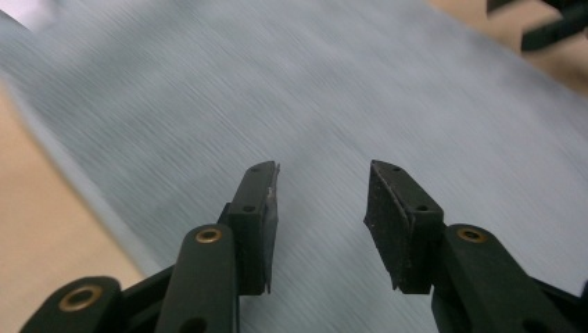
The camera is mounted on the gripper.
How much distance separates the camera from the towel at (346,90)? (Unit: centimetres)
approx. 21.8 centimetres
Tell me the distance between the camera and the spot at (458,279). (Unit: centimetres)
approx. 6.1 centimetres
Checking: how far is the spot at (15,32) from my camera right now? (Unit: centimetres)
approx. 17.0 centimetres
Which has the lower depth value, the spot at (268,64) or the spot at (35,225)?
the spot at (35,225)
